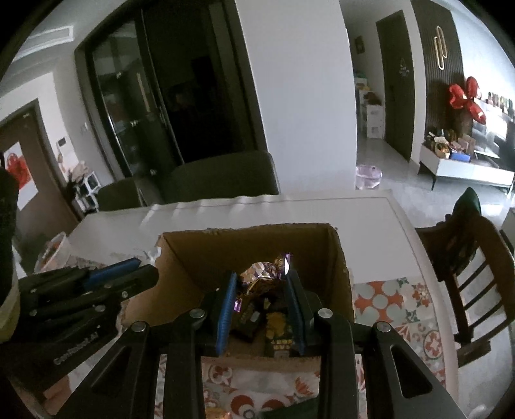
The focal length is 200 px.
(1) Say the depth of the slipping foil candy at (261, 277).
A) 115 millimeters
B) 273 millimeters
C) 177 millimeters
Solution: A
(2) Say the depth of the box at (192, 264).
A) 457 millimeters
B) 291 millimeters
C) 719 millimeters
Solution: B
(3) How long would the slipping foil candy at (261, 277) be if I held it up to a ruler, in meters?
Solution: 0.029 meters.
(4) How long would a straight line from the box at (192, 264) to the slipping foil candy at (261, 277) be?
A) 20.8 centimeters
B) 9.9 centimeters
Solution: A
